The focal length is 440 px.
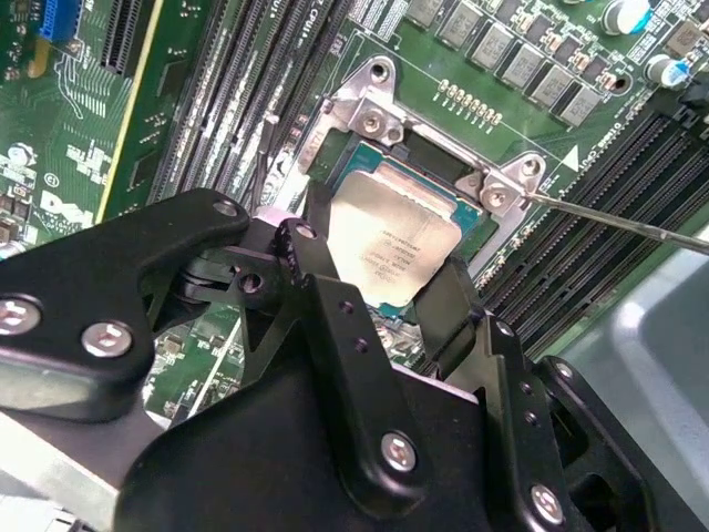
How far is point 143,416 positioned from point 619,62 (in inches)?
5.72

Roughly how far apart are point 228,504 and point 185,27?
0.110 m

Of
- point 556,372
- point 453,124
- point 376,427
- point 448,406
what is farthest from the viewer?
point 453,124

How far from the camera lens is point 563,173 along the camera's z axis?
0.140 m

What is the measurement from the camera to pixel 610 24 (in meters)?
0.115

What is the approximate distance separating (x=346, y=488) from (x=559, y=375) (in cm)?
7.4

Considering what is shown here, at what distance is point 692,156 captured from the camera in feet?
0.433

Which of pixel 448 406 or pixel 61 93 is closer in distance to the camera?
pixel 448 406

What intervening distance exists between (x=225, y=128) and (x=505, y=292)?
0.374ft

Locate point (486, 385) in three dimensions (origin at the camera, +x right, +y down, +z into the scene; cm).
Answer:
(3.0, 2.8, 10.0)

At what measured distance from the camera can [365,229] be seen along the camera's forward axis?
14.6 centimetres

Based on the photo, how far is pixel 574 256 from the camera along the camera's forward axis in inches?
6.08

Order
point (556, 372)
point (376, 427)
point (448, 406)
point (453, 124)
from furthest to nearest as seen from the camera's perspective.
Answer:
1. point (453, 124)
2. point (556, 372)
3. point (448, 406)
4. point (376, 427)

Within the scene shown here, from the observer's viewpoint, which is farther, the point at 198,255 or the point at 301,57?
the point at 301,57

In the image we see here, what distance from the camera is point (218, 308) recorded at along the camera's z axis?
18.0 centimetres

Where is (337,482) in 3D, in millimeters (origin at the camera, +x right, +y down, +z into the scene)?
(-2, 32, 63)

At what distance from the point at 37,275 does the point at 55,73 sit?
102 millimetres

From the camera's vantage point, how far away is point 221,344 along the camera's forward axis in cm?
19.0

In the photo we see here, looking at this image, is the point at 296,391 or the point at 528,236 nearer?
the point at 296,391

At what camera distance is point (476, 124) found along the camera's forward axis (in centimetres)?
13.5

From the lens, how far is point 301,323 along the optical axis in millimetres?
91

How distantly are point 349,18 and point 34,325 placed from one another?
4.25 inches

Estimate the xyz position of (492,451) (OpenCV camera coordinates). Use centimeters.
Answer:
(2.6, 3.5, 8.0)
